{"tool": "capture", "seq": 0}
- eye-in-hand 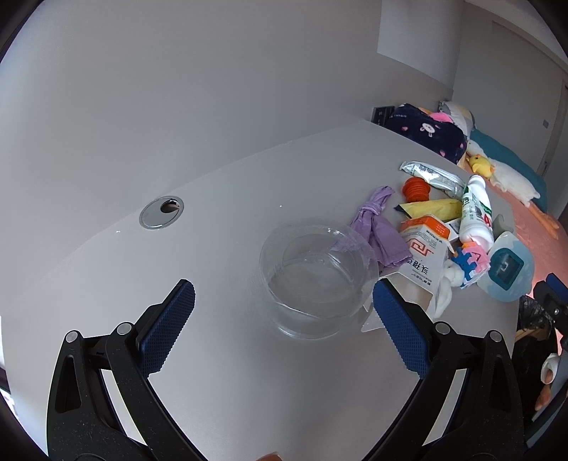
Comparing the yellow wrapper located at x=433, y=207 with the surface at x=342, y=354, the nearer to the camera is the surface at x=342, y=354.
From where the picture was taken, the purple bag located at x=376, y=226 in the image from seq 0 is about 21 centimeters away.
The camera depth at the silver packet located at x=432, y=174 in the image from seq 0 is 32 centimeters.
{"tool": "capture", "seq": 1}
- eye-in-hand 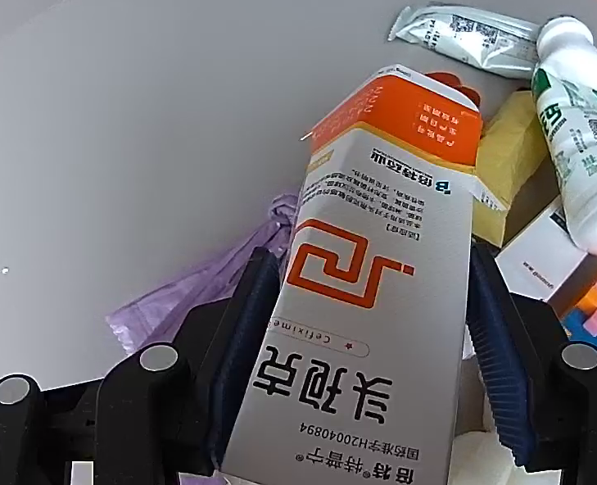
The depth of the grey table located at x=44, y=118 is 22 centimeters.
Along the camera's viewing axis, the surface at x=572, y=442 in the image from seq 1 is 6 centimeters out.
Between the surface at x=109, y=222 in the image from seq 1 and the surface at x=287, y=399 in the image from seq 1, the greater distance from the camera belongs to the surface at x=109, y=222 in the image from seq 1.
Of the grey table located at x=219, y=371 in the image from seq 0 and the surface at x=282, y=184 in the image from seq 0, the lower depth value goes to the grey table located at x=219, y=371 in the image from seq 0.
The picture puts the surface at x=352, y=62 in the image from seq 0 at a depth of 38 centimeters.
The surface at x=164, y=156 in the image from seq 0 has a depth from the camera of 25 centimeters.
